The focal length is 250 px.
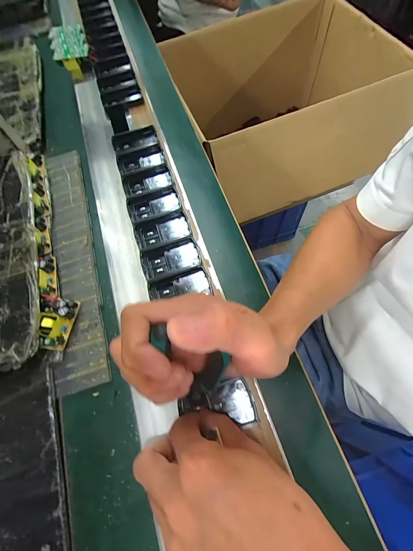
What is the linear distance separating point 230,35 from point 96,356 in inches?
31.24

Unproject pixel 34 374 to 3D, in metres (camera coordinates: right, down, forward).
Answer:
(-0.208, 0.119, 0.303)

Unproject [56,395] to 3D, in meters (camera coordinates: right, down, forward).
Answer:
(-0.180, 0.144, 0.303)

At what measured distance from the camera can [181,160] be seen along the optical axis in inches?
17.42

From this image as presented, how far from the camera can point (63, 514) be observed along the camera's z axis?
0.831 ft

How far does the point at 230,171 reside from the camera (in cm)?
54.5

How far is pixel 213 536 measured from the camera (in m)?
0.14

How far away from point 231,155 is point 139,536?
1.938ft

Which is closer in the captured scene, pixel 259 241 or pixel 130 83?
pixel 130 83

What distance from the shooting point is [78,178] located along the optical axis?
1.396 feet

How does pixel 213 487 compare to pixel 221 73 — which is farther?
pixel 221 73

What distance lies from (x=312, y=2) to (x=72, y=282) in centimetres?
88.5

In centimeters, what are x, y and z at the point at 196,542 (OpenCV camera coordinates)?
(-0.6, 14.7, 13.8)

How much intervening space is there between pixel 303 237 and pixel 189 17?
0.92m

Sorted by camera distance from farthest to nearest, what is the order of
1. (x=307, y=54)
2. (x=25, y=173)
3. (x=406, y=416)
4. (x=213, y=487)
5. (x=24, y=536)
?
(x=307, y=54)
(x=25, y=173)
(x=406, y=416)
(x=24, y=536)
(x=213, y=487)

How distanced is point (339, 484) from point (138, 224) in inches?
14.59

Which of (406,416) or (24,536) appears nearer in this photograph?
(24,536)

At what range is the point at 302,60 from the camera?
0.80 m

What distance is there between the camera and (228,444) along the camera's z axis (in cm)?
19.4

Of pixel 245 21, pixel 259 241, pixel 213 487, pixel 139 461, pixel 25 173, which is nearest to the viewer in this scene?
pixel 213 487

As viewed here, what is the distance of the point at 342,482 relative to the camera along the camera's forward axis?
0.874ft

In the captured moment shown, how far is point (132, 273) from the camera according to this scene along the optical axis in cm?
31.2

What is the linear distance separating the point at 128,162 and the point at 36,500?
42.4 centimetres
